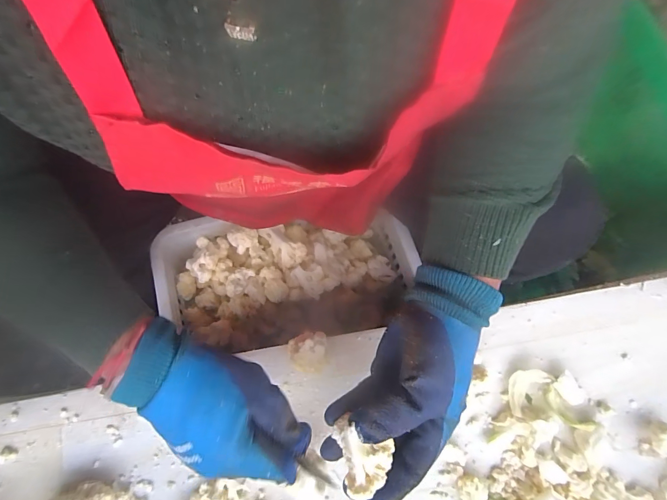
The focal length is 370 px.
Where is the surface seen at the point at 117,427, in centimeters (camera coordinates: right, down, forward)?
(-22.8, 18.8, 36.2)

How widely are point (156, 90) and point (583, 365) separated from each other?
0.52 metres

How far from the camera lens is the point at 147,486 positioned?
0.35 metres

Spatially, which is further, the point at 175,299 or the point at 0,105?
the point at 175,299

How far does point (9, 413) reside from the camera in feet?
1.17

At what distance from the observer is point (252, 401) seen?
0.833 ft

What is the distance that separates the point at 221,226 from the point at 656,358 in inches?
22.56

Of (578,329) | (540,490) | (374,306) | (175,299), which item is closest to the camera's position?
(540,490)

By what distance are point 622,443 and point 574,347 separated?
11.0 centimetres

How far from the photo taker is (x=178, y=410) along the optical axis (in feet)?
0.78

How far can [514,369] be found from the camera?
1.439ft

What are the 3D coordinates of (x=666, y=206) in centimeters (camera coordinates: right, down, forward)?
(61.7, -8.0, 75.8)

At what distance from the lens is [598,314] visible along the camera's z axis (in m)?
0.48

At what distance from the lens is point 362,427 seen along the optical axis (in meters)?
0.29

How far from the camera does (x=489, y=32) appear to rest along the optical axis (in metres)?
0.19

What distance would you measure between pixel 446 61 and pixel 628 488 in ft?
1.58

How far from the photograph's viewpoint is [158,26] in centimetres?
16.4

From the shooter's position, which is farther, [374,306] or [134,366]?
[374,306]

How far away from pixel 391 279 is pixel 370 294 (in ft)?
0.14

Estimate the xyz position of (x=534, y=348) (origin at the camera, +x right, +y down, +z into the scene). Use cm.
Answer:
(23.6, 11.8, 45.9)

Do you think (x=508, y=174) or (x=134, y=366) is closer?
(x=134, y=366)

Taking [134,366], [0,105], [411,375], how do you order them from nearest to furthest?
[0,105], [134,366], [411,375]

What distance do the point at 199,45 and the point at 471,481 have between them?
0.45m
